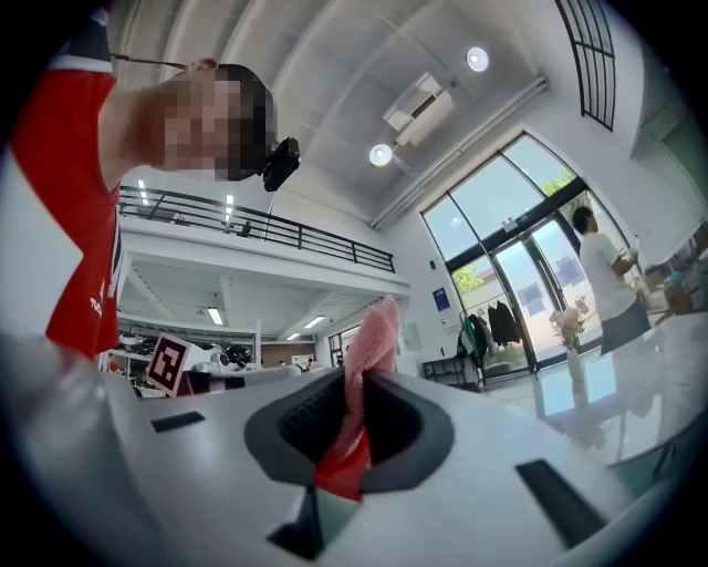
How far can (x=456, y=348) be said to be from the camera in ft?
9.342

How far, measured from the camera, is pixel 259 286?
290.1 cm

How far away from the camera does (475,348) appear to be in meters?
2.385

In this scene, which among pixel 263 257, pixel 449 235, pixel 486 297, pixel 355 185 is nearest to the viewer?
pixel 263 257

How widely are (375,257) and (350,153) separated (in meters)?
2.968

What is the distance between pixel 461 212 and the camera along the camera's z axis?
3.387 m

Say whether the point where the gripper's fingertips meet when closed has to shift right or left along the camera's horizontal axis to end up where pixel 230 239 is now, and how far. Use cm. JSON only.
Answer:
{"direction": "left", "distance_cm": 167.6}

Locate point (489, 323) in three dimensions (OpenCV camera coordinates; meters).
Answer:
(2.415, 0.709, 2.492)

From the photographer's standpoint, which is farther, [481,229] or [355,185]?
[355,185]

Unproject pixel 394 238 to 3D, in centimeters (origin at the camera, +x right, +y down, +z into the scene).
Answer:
(112.3, -132.6, 465.0)

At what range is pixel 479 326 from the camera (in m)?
2.462

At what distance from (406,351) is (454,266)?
2.158 m

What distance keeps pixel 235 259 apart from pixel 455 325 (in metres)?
3.888

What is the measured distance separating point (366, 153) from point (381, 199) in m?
1.673

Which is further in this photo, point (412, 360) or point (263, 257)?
point (412, 360)

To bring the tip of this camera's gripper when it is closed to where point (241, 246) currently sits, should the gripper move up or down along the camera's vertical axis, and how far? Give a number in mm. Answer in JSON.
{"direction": "up", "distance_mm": 569}

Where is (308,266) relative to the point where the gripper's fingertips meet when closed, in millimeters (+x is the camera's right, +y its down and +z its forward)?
(-750, -344, 2490)

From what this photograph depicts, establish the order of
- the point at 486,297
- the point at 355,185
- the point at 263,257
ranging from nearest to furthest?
the point at 263,257 < the point at 486,297 < the point at 355,185

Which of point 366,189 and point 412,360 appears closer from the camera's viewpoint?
point 412,360

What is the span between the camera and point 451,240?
3550 mm

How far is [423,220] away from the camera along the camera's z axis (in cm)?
406.0

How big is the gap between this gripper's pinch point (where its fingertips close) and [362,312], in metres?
5.225

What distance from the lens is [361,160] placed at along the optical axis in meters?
4.035

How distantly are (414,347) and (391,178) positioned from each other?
189.57 inches

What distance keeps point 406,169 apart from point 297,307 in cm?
458.0

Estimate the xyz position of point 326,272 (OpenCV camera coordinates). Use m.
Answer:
(-0.481, -0.195, 2.773)

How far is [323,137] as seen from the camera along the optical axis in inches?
133.45
